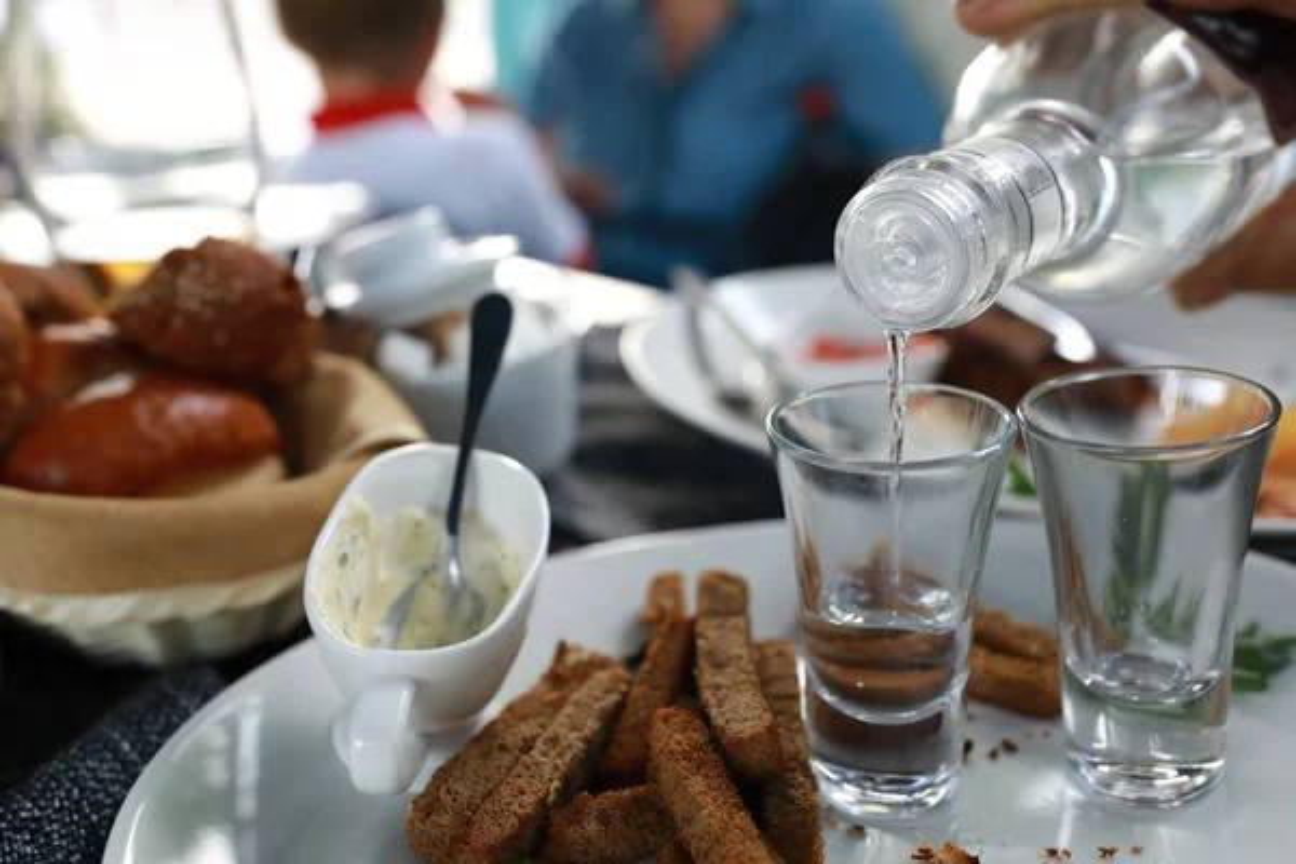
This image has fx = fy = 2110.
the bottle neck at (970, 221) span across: 0.033m
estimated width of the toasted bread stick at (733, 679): 0.014m
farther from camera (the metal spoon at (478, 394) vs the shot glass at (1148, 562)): the metal spoon
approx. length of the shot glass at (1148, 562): 0.103m
